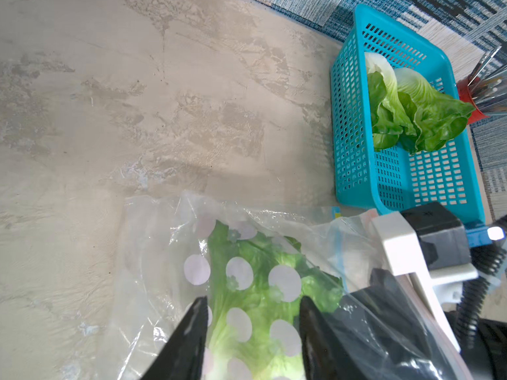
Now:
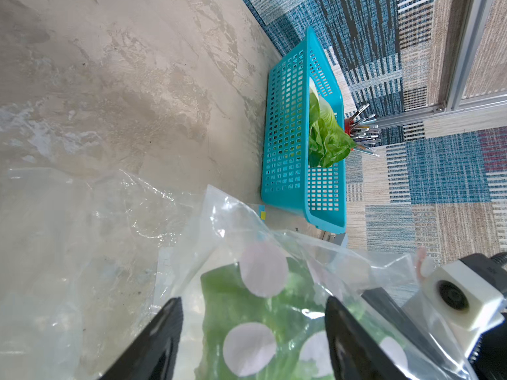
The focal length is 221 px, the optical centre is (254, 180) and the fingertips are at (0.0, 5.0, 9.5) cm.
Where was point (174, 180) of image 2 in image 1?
[234, 192]
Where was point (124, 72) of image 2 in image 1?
[188, 122]
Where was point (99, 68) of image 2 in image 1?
[172, 125]
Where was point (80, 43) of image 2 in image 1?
[160, 114]
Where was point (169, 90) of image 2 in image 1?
[223, 123]
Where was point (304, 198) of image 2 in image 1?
[371, 191]
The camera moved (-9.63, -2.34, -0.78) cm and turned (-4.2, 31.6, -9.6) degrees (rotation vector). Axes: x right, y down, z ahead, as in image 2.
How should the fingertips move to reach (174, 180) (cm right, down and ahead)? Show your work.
Match in image 1: (234, 192)
Lens distortion: small
Without the rotation = (234, 192) rotated by (4.2, -31.6, 9.6) degrees = (89, 160)
Disparity in x = 89 - 174 = -85 px
Pixels from centre = 89 - 254 = -165 px
Depth = (focal length * move right - pixels from centre * move ahead) / disparity = (221 * (-9.63) - (-165) * (-0.78)) / (-85) = (-2128.23 - 128.7) / (-85) = -2256.93 / (-85) = 26.6 cm
Right of the camera = (x - centre x) * depth / focal length = (174 - 254) * 26.6 / 221 = -9.6 cm
Down from the camera = (y - centre y) * depth / focal length = (180 - 180) * 26.6 / 221 = 0.0 cm
Offset = (right, down, depth) - fingertips = (-9.6, 0.0, 26.6) - (0.0, 5.0, 9.5) = (-9.6, -5.0, 17.1) cm
Between the fingers? no
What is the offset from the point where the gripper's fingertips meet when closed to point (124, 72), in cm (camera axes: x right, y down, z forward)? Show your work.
Match in image 1: (188, 122)
Lens distortion: small
Without the rotation = (188, 122) rotated by (4.2, -31.6, 9.6) degrees = (22, 47)
Disparity in x = 22 - 124 = -102 px
Pixels from centre = 22 - 254 = -232 px
Depth = (focal length * move right - pixels from centre * move ahead) / disparity = (221 * (-9.63) - (-232) * (-0.78)) / (-102) = (-2128.23 - 180.96) / (-102) = -2309.19 / (-102) = 22.6 cm
Right of the camera ≈ -13.3 cm
Down from the camera ≈ -10.4 cm
Offset = (right, down, depth) - fingertips = (-13.3, -10.4, 22.6) - (0.0, 5.0, 9.5) = (-13.3, -15.4, 13.1) cm
Between the fingers? no
